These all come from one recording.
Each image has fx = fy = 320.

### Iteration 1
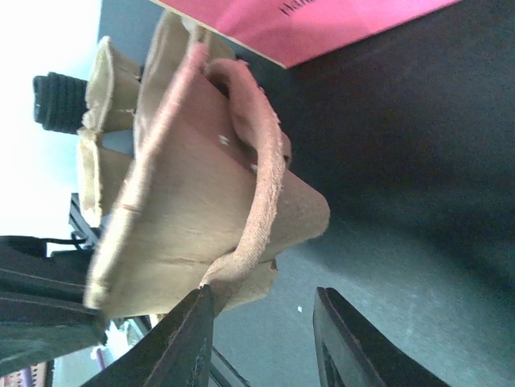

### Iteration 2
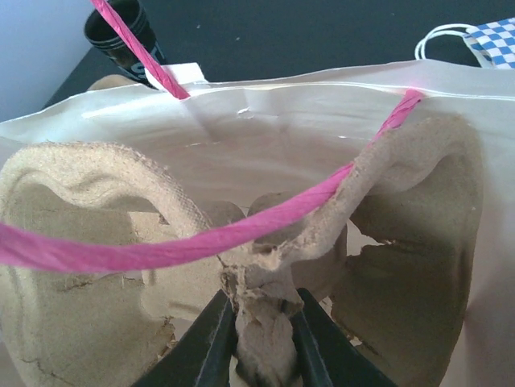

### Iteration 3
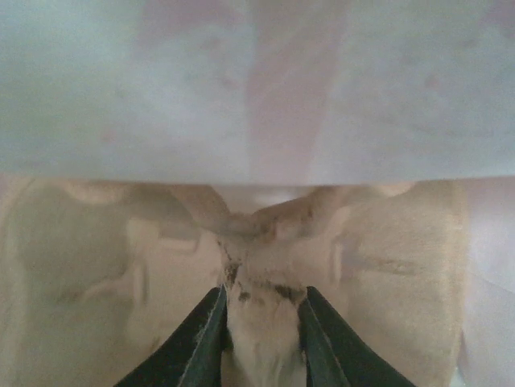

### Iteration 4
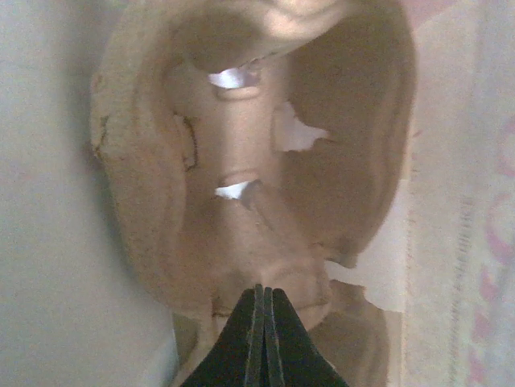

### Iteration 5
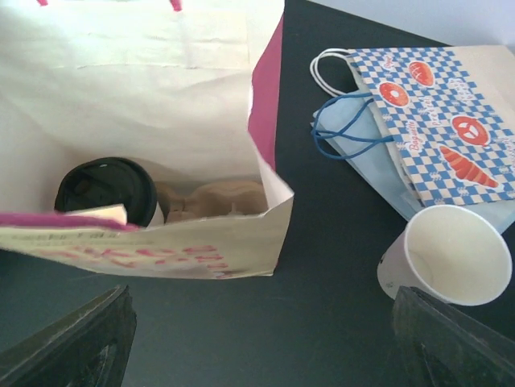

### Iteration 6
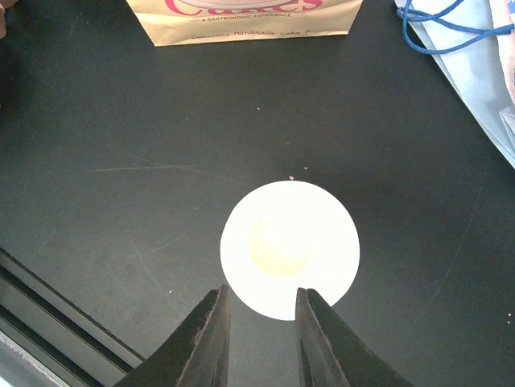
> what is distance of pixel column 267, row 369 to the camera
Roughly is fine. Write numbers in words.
two hundred ninety-five millimetres
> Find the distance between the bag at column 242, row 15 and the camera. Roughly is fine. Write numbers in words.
two hundred eighty-two millimetres
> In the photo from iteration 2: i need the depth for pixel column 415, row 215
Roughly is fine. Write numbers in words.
one hundred thirty-one millimetres
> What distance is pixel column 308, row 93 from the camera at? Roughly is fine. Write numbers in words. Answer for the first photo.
one hundred seventy-three millimetres
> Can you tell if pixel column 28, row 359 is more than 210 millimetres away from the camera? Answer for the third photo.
no
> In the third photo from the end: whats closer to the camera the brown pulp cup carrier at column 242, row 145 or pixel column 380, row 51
pixel column 380, row 51
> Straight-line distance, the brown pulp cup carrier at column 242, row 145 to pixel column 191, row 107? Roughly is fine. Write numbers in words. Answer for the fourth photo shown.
twenty-nine millimetres
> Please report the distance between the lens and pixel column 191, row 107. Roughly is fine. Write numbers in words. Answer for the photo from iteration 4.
one hundred twenty-one millimetres
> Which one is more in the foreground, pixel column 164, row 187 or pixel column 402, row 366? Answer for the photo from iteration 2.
pixel column 164, row 187
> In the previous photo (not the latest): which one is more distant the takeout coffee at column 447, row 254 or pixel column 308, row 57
pixel column 308, row 57
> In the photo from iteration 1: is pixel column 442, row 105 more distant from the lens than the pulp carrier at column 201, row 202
yes
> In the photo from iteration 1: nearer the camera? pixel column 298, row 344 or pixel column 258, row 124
pixel column 258, row 124
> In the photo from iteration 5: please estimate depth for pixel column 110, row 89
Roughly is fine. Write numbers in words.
two hundred thirty-three millimetres
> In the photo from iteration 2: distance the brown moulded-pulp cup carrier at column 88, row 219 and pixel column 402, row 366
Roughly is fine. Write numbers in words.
one hundred forty-one millimetres
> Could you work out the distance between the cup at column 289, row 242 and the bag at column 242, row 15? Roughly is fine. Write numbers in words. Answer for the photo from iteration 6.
two hundred thirteen millimetres
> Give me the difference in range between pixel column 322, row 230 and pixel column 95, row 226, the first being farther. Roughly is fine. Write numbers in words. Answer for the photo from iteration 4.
twenty-four millimetres
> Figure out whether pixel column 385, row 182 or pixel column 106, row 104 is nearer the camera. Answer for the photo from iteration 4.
pixel column 106, row 104
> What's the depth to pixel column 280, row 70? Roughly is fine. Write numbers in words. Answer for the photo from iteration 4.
one hundred thirty-three millimetres
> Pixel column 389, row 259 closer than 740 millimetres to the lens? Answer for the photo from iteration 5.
yes
